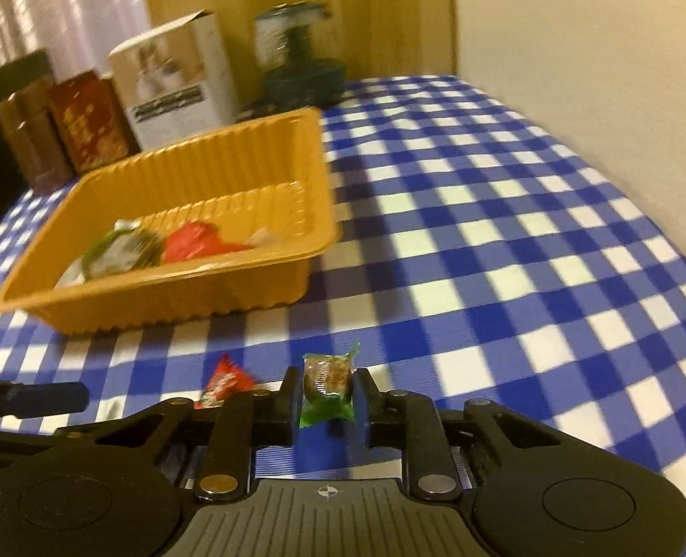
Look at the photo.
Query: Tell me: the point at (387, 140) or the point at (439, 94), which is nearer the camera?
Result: the point at (387, 140)
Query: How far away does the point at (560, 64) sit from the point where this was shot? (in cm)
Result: Close to 33.0 centimeters.
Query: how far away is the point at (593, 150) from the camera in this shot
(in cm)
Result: Estimated at 32.8 centimeters.
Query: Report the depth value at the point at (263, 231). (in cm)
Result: I'd say 28.7 centimeters.
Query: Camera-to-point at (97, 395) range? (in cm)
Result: Roughly 20.5 centimeters.
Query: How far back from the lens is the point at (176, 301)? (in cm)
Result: 22.1 centimeters, roughly.
